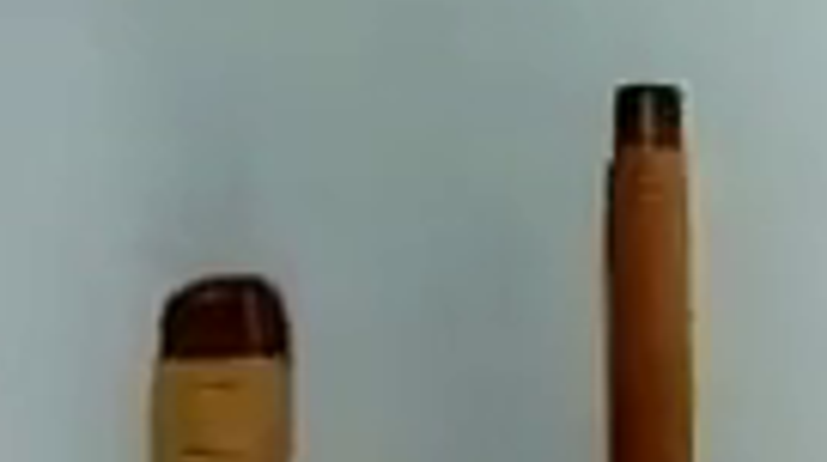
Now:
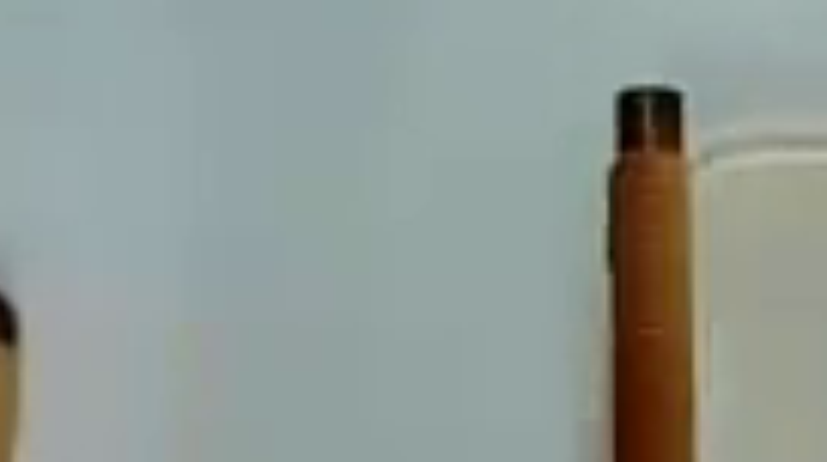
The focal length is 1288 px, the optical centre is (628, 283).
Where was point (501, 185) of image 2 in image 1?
out of view
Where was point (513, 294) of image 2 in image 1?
out of view
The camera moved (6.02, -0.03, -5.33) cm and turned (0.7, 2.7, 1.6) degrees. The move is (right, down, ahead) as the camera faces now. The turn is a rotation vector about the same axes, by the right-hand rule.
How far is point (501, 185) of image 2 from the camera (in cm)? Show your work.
Same point in image 1: out of view, so can't triangulate
Estimated depth: about 21.0 cm
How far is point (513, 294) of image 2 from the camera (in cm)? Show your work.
Same point in image 1: out of view, so can't triangulate
Estimated depth: about 20.4 cm
